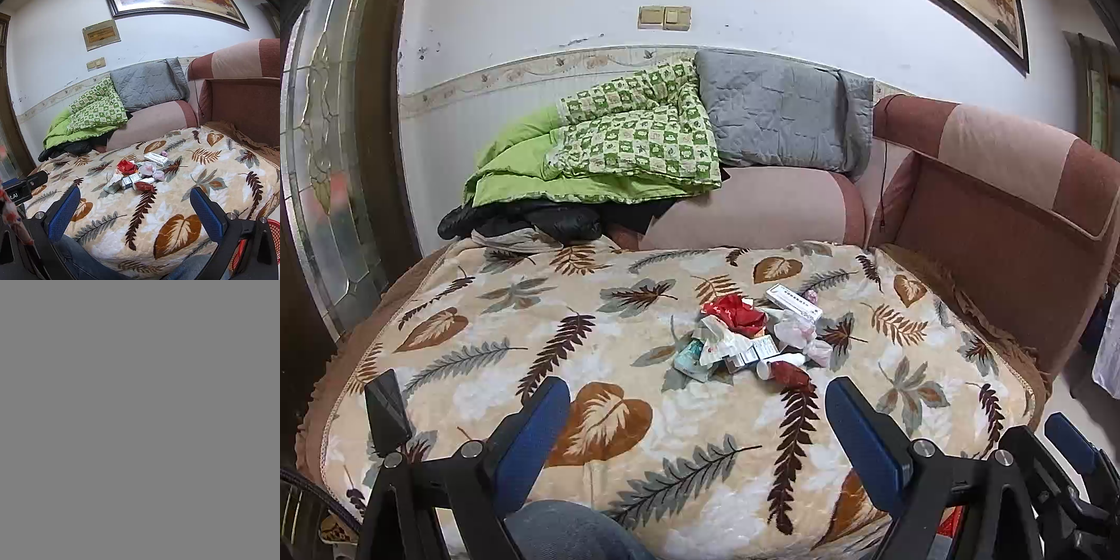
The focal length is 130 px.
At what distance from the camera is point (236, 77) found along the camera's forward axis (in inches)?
19.28

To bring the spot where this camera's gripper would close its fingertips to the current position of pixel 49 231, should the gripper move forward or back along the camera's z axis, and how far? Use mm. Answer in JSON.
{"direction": "back", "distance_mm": 74}

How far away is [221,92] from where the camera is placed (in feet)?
2.336

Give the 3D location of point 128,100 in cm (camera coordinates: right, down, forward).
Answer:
(-8.5, -28.8, 93.0)

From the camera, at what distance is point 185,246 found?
0.216 meters

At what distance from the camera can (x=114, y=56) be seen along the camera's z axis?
3.187ft

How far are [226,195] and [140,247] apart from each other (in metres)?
0.263

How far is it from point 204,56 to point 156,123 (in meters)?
0.606

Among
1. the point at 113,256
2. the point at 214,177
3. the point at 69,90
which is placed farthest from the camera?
the point at 69,90

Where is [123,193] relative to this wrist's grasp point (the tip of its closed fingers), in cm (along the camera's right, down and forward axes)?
(-4.6, 11.7, 25.2)

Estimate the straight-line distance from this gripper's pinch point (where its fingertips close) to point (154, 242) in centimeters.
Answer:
21.9

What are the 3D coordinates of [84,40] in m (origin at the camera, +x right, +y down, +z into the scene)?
(-0.484, -0.916, 0.869)

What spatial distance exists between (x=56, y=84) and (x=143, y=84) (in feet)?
2.622

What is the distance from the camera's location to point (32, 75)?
0.871 metres

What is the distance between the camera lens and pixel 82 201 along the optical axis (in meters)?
0.370

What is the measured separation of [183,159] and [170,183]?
140mm

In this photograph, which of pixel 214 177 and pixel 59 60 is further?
pixel 59 60

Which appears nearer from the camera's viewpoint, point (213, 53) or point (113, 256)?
point (113, 256)

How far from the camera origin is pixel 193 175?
1.248 feet

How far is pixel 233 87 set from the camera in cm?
58.3

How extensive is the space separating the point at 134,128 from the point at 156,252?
0.736 metres

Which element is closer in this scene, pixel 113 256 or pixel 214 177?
pixel 113 256

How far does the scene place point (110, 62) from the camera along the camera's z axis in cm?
98.3

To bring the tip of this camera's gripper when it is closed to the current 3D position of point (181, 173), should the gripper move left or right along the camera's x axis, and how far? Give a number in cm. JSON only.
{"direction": "right", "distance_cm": 13.9}

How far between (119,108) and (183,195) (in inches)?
27.01

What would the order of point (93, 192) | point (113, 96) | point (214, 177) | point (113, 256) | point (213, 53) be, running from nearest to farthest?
point (113, 256) → point (214, 177) → point (93, 192) → point (213, 53) → point (113, 96)

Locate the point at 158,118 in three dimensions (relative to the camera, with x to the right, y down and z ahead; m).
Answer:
(0.125, -0.141, 0.876)
